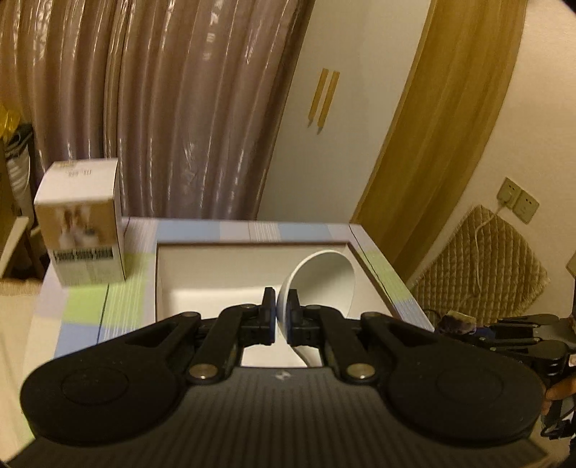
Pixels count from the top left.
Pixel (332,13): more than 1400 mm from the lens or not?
no
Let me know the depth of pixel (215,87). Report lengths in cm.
116.6 cm
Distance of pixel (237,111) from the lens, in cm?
128.3 cm
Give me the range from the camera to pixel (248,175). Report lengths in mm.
1547 mm
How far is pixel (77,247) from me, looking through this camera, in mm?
331 mm
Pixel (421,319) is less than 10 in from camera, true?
no
